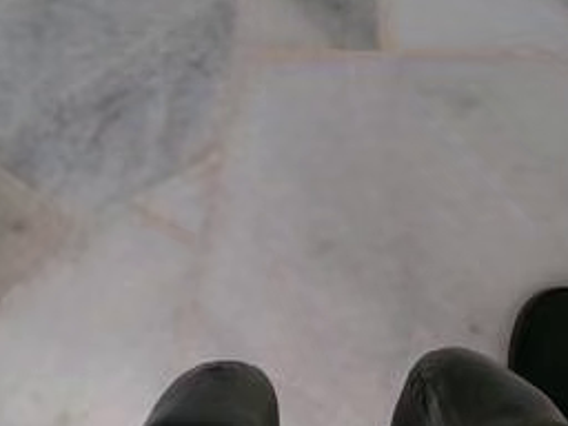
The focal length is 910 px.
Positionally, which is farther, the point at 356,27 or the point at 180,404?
the point at 356,27

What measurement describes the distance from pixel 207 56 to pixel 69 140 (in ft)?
0.41

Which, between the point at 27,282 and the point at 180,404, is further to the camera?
the point at 27,282

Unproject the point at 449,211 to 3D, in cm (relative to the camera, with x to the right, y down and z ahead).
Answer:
(11.9, 0.1, 66.2)

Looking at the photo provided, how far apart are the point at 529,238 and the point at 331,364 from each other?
16.9cm

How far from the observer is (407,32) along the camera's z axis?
2.208 feet

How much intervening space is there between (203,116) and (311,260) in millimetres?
135

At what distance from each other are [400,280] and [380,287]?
0.01 meters

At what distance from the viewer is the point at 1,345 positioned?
70.5 centimetres

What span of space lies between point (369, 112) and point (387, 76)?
2.8 cm

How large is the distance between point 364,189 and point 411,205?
0.04 meters

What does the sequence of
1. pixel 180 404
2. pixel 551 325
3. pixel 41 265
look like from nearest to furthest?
pixel 180 404 → pixel 551 325 → pixel 41 265

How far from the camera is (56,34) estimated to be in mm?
712

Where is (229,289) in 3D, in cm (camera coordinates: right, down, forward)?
(-4.1, 5.9, 68.1)

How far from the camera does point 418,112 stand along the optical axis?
66.8 cm

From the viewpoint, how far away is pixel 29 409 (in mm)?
699

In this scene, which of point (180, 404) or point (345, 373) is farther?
point (345, 373)

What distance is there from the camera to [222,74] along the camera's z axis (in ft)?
2.27

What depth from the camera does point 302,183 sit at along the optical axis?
67.7 centimetres

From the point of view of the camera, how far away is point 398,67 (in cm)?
67.2

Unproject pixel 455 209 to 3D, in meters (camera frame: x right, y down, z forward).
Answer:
(0.123, -0.001, 0.661)

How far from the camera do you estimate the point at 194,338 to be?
26.88 inches

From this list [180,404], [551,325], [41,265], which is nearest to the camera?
[180,404]
